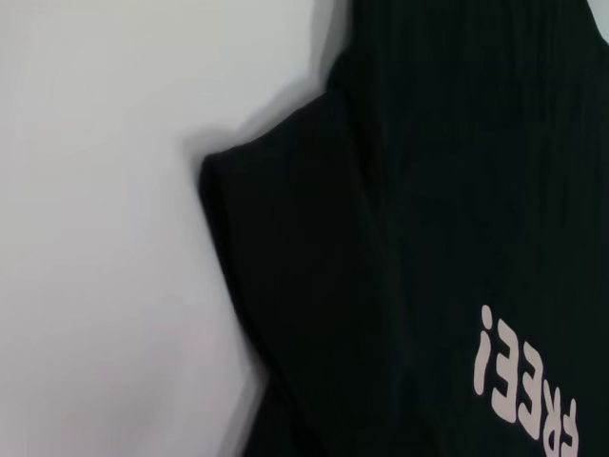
Determine the distance from the lettering at (535, 390) to the folded sleeve at (284, 267). [centimeters] -> about 24.2 cm
Does the folded sleeve at (284, 267) fall at a range of less than 11 cm from the camera? -> no
Checking: how far is the point at (162, 20) from my camera right now in centimeters? -> about 17.4 cm
Estimate depth: the point at (497, 109). [centimeters] -> about 37.3 cm
Okay, the point at (44, 415) versus the lettering at (535, 390): which one's closer to the camera? -> the point at (44, 415)
